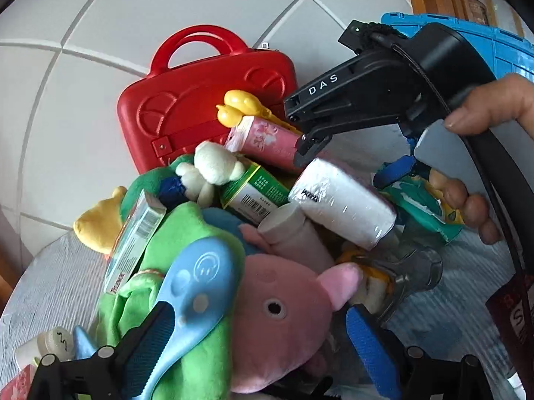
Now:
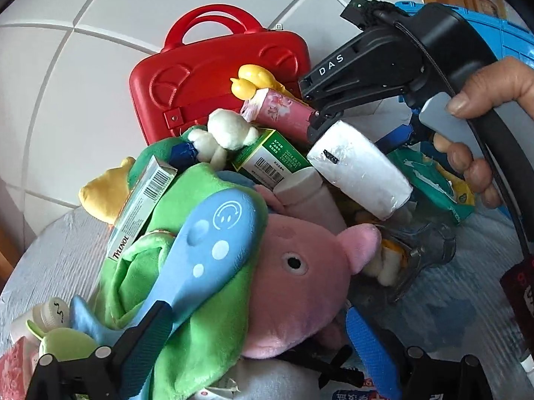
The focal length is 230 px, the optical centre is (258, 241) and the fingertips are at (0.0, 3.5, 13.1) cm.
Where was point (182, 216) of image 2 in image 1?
[170, 259]
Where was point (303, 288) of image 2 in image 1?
[283, 332]
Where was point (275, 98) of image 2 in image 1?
[260, 126]
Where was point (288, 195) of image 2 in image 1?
[273, 234]
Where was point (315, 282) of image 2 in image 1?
[294, 325]
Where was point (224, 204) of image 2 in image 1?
[204, 256]
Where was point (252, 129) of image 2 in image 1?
[237, 164]
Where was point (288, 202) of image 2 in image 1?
[273, 241]
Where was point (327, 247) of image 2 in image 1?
[307, 289]
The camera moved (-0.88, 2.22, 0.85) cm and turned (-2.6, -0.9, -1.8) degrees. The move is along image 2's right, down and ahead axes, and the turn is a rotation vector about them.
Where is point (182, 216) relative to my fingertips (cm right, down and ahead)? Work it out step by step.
Match in image 1: (170, 259)
Lens distortion: small
With the camera's turn undone = (170, 259) rotated by (2.6, 0.9, 1.8) degrees = (174, 246)
Disparity in y = 246 - 216 = 30 px
Pixels from centre = 246 - 241 = 5 px
Depth = (focal length * move down - pixels from centre * move ahead) / disparity = (230 * 2.22 - 5 * 0.85) / 30 = (510.6 - 4.25) / 30 = 506.35 / 30 = 16.9 cm
Right of the camera: about -5.8 cm
Down from the camera: about -1.9 cm
From the fingertips = (right, down, depth) - fingertips = (-5.8, -1.9, 16.9) - (0.0, 3.5, 13.1) = (-5.8, -5.4, 3.8) cm
Would closing now pinch that exact spot? no
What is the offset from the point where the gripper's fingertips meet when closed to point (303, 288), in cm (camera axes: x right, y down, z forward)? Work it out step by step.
Match in image 1: (283, 332)
Lens distortion: too large to triangulate
Estimated depth: about 11.5 cm
Right of the camera = (x - centre x) * depth / focal length = (303 - 258) * 11.5 / 230 = 2.2 cm
Down from the camera = (y - centre y) * depth / focal length = (288 - 241) * 11.5 / 230 = 2.4 cm
From the fingertips = (right, down, depth) - fingertips = (2.2, 2.4, 11.5) - (0.0, 3.5, 13.1) = (2.2, -1.1, -1.6) cm
Would closing now pinch that exact spot? maybe
